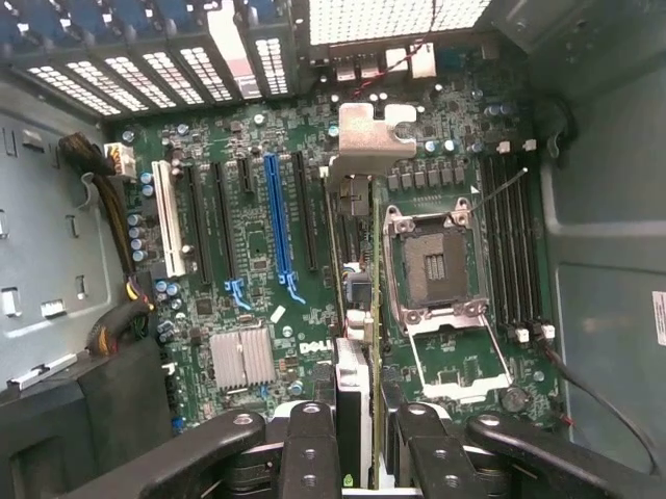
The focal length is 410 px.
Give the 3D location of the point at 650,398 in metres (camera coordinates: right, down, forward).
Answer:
(0.188, 0.085, 0.239)

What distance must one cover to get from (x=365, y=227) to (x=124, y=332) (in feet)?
0.598

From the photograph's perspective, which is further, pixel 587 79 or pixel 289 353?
pixel 289 353

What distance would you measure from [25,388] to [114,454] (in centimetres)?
6.0

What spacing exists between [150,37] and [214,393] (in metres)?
0.245

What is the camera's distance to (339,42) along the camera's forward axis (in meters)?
0.278

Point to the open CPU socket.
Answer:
(436, 265)

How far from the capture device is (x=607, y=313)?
0.268 m

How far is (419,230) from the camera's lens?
1.041 feet

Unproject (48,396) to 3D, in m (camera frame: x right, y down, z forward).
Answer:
(-0.133, 0.067, 0.190)

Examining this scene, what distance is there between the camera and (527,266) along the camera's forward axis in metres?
0.323

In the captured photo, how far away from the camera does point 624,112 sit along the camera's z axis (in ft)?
0.764

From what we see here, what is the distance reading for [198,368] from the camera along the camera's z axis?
1.039 ft

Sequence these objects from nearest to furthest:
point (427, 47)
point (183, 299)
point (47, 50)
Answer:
point (47, 50) → point (427, 47) → point (183, 299)

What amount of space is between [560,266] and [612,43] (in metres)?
0.155

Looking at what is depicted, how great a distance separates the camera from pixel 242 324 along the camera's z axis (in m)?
0.317

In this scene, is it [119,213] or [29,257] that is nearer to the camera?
[29,257]

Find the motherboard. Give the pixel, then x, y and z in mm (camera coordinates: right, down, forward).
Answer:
[261,301], at (-54, 37, 317)

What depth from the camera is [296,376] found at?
319mm

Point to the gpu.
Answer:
[356,301]
